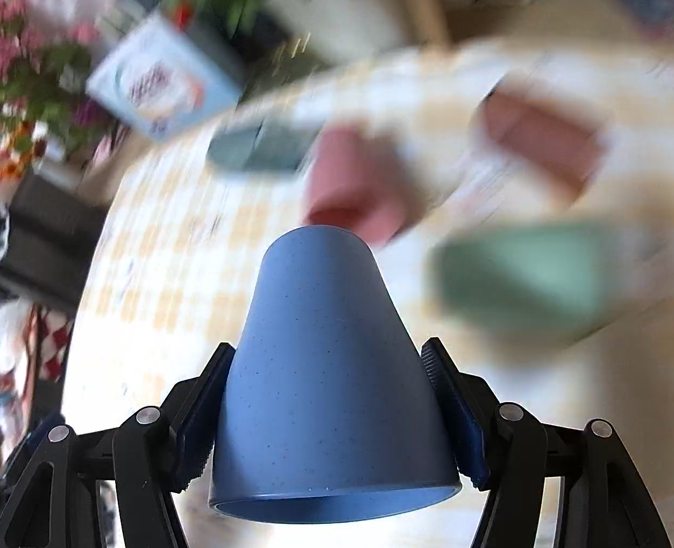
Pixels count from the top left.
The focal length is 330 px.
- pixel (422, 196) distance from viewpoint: 25.5 cm
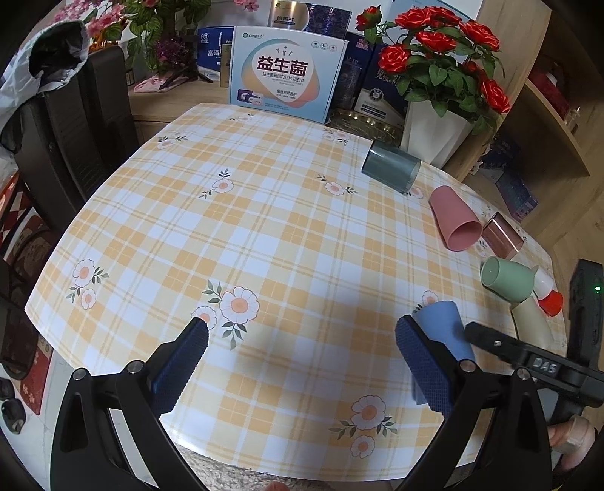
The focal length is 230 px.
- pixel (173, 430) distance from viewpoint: 13.5 cm
